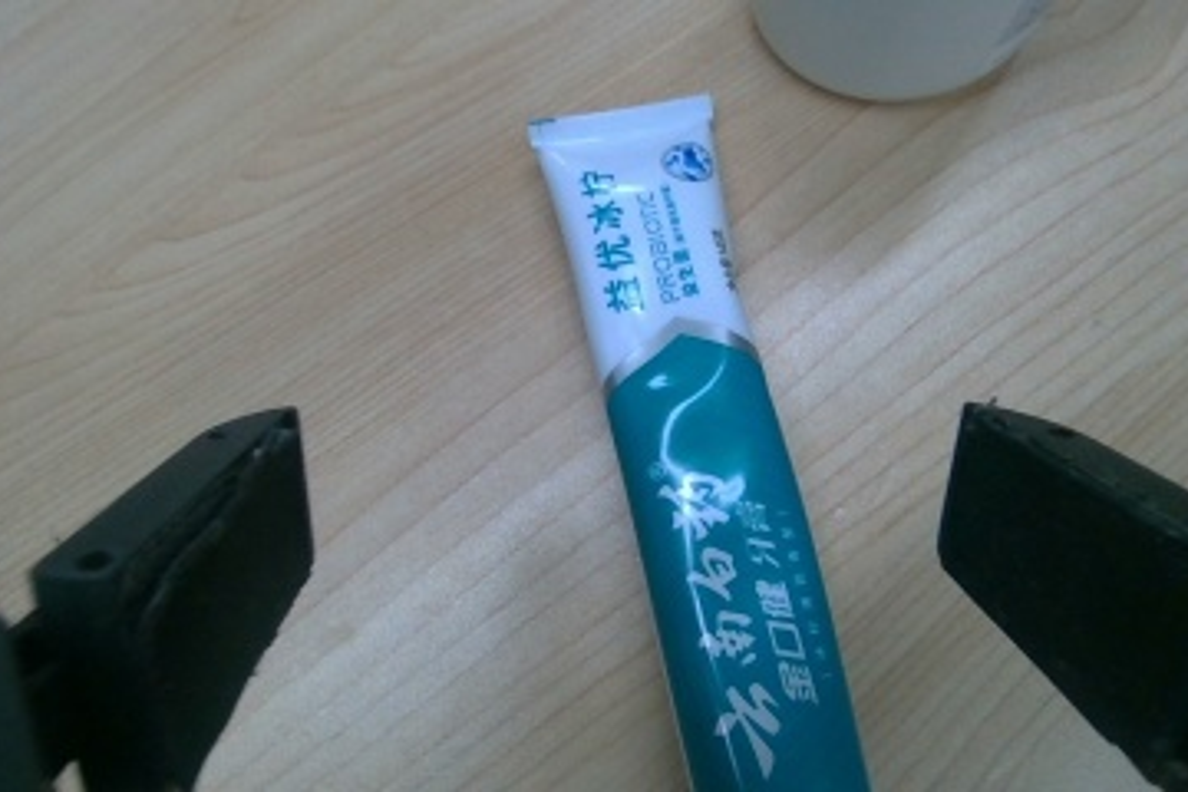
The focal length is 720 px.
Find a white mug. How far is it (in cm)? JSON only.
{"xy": [889, 51], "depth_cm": 15.9}
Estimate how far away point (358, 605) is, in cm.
16.8
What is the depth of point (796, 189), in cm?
17.6
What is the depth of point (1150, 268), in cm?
15.7
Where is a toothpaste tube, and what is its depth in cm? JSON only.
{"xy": [754, 671], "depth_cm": 13.0}
